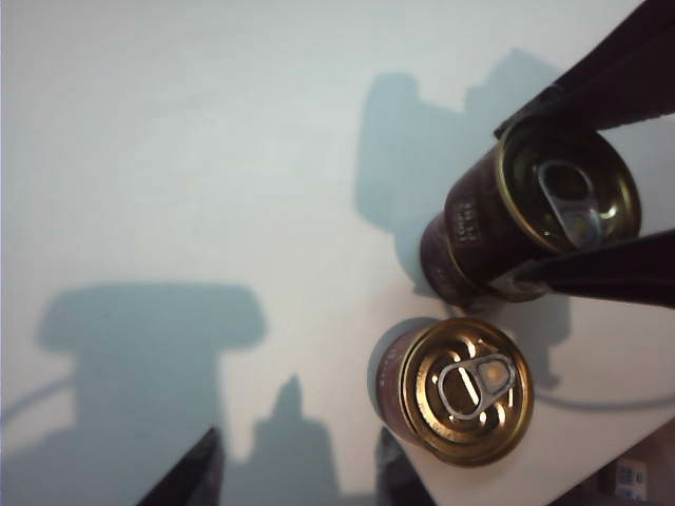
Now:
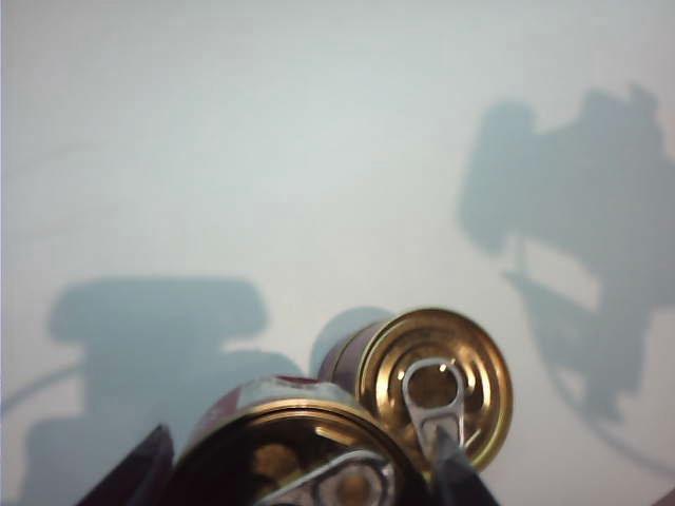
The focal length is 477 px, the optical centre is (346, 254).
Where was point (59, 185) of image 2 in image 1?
[186, 66]
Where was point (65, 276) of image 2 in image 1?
[198, 148]
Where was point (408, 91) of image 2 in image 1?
out of view
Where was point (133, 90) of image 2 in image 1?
out of view
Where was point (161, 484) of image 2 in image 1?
on the gripper
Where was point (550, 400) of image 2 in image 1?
hidden
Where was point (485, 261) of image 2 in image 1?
hidden
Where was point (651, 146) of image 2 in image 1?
out of view
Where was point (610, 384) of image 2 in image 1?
out of view
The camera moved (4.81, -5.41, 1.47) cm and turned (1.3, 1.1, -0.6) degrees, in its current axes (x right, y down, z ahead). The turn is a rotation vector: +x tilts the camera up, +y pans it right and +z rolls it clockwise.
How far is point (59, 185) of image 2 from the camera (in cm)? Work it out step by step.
Same point in image 1: (186, 66)
Lens distortion: small
Without the rotation = (186, 66) rotated by (-1.3, -1.1, 0.6) degrees = (179, 76)
Shift in x = 179 - 59 = 120 px
Pixels from centre = 179 - 346 = -167 px
Depth = (focal length * move right - pixels from centre * move ahead) / shift = (477 * 4.81 - (-167) * 1.47) / 120 = (2294.37 - (-245.49)) / 120 = 2539.86 / 120 = 21.2 cm
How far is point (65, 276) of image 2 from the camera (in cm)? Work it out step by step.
Same point in image 1: (198, 148)
Lens distortion: small
Without the rotation = (198, 148) rotated by (-1.3, -1.1, 0.6) degrees = (190, 157)
Shift in x = 190 - 65 = 125 px
Pixels from centre = 190 - 346 = -156 px
Depth = (focal length * move right - pixels from centre * move ahead) / shift = (477 * 4.81 - (-156) * 1.47) / 125 = (2294.37 - (-229.32)) / 125 = 2523.69 / 125 = 20.2 cm
